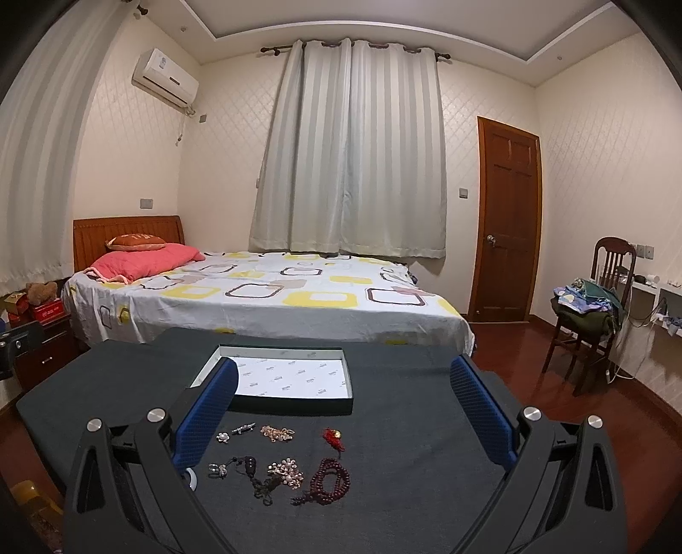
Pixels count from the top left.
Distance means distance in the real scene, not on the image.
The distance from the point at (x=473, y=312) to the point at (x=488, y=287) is 0.29 meters.
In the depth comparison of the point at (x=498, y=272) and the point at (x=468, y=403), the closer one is the point at (x=468, y=403).
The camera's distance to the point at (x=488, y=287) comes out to 2.28 meters.
